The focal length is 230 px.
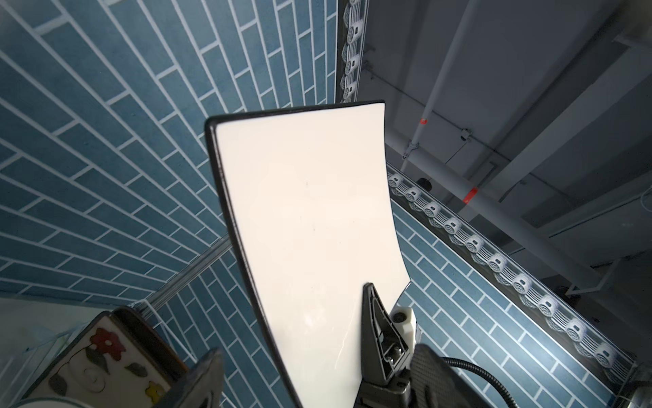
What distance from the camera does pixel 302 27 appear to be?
0.498 meters

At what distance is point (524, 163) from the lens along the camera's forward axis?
1927 millimetres

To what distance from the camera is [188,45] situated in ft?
1.244

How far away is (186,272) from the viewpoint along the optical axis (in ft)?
2.414

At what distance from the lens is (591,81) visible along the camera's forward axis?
5.606 feet

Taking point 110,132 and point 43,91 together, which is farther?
point 110,132

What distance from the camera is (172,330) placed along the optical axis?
2.257ft

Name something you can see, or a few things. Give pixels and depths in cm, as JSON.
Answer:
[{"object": "floral plate", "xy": [102, 353], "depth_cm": 27.1}, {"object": "black-rimmed white plate", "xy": [310, 230], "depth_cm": 14.8}, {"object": "brick wall", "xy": [88, 159], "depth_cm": 37.9}]

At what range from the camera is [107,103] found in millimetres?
353

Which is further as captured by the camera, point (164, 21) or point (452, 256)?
point (452, 256)

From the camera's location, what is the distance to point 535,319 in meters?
0.647

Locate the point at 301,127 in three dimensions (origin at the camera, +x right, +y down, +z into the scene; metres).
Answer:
(-0.009, -0.053, 0.137)

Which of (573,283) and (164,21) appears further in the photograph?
(573,283)

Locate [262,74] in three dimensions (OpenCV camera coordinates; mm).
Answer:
(-121, -306, 503)

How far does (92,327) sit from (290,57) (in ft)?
1.869

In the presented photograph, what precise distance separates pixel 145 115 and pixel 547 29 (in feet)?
8.623

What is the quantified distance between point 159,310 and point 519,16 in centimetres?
284.2

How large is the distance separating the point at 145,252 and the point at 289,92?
528 millimetres
